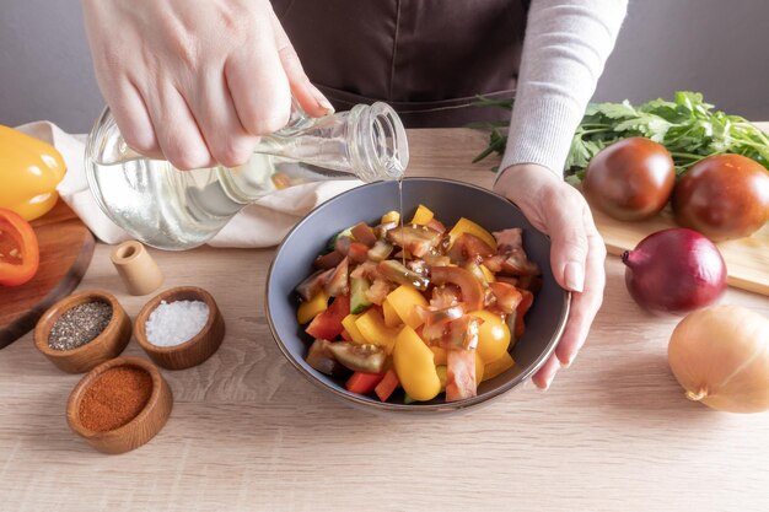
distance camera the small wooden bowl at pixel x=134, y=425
0.492 m.

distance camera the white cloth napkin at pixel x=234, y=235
0.617 m.

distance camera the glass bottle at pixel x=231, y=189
0.522 m.

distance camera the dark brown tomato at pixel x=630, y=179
0.598 m.

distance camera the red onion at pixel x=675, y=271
0.537 m.

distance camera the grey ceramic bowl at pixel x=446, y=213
0.584 m.

